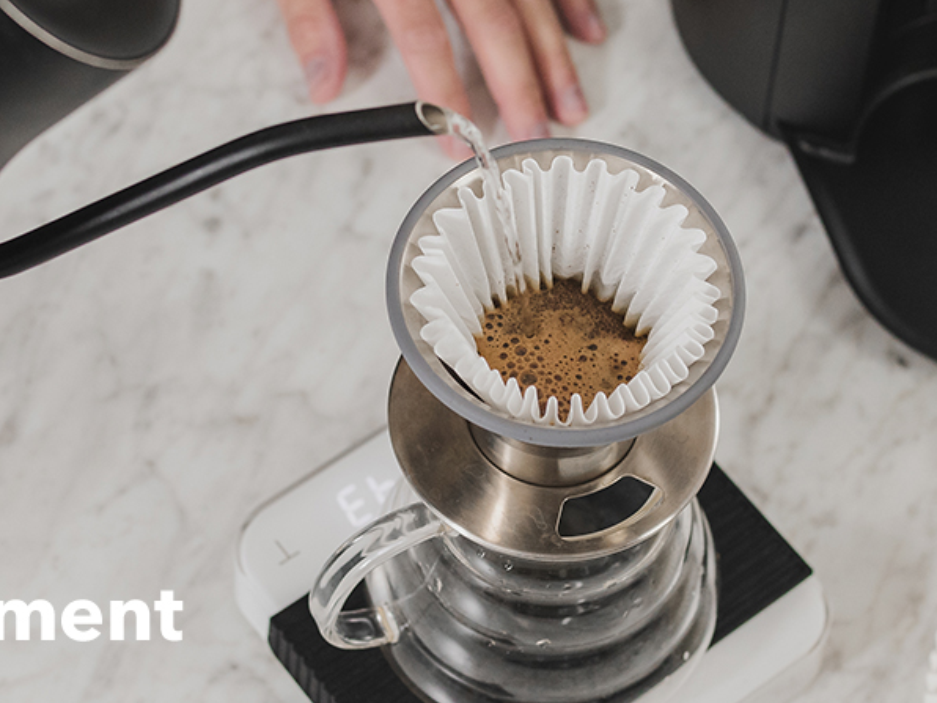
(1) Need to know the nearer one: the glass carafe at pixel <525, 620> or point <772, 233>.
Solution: The glass carafe at pixel <525, 620> sits closer.
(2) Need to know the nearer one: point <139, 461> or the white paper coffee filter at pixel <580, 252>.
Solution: The white paper coffee filter at pixel <580, 252> sits closer.
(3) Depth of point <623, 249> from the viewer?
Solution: It's roughly 67.4 centimeters from the lens.
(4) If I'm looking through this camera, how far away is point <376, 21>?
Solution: It's roughly 99.8 centimeters from the lens.
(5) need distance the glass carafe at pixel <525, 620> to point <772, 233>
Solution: Straight line: 25.8 centimeters.
